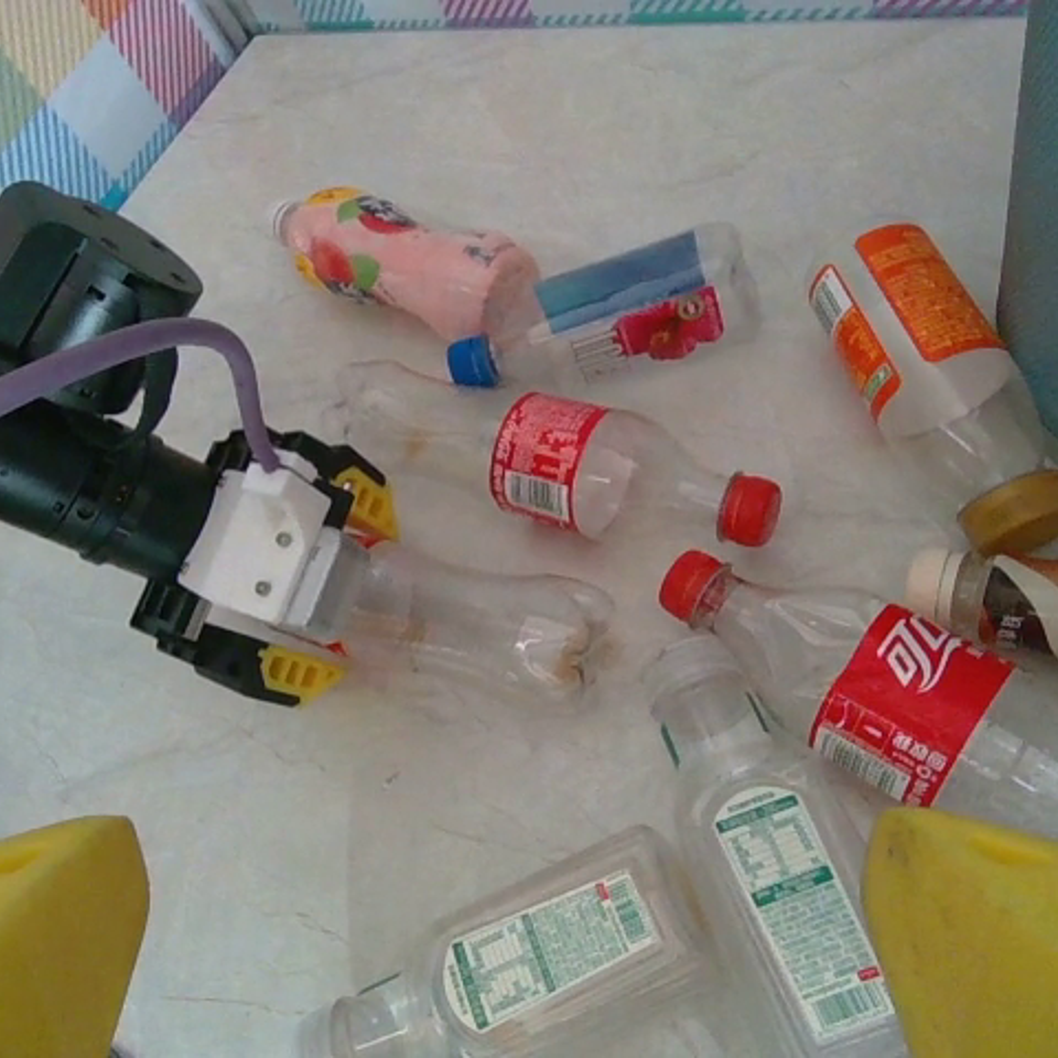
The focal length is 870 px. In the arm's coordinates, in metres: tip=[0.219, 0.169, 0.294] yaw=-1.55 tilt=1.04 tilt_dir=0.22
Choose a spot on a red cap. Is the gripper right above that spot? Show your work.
Red cap: at (750, 508)
Spot straight below the gripper: (741, 1000)
Gap right in the image ≈ 0.036 m
Gap up in the image ≈ 0.180 m
Image right, in the arm's axes = (cos(yaw), sin(yaw)) = (cos(-1.55), sin(-1.55)) = (0.021, -1.000)
Image up, in the arm's axes = (-sin(yaw), cos(yaw)) = (1.000, 0.021)
Move = gap right × image right + gap up × image up = 0.036 × (0.021, -1.000) + 0.180 × (1.000, 0.021) = (0.181, -0.032) m
Target = tip + move = (0.219, 0.169) + (0.181, -0.032) = (0.400, 0.137) m
Length of the move = √(0.181² + (-0.032)²) = 0.184 m
Lined up (within 0.02 m)? 0.184 ≥ 0.02, so no
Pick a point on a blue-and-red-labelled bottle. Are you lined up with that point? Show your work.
Blue-and-red-labelled bottle: at (677, 296)
Spot straight below the gripper: (741, 1000)
Gap right in the image ≈ 0.021 m (measured in the arm's xy plane; from this camera angle, the point appears left of the landing spot)
Gap up in the image ≈ 0.301 m
Image right, in the arm's axes = (cos(yaw), sin(yaw)) = (cos(-1.55), sin(-1.55)) = (0.021, -1.000)
Image up, in the arm's axes = (-sin(yaw), cos(yaw)) = (1.000, 0.021)
Move = gap right × image right + gap up × image up = 0.021 × (0.021, -1.000) + 0.301 × (1.000, 0.021) = (0.301, -0.015) m
Target = tip + move = (0.219, 0.169) + (0.301, -0.015) = (0.520, 0.154) m
Length of the move = √(0.301² + (-0.015)²) = 0.301 m
Lined up (within 0.02 m)? 0.301 ≥ 0.02, so no
